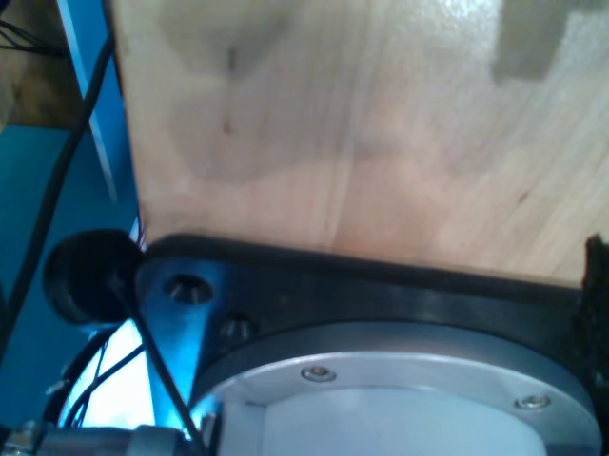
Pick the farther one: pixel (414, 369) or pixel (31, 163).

pixel (31, 163)

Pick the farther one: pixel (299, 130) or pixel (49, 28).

pixel (49, 28)

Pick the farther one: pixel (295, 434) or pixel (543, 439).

pixel (543, 439)

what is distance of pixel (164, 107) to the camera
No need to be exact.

92mm

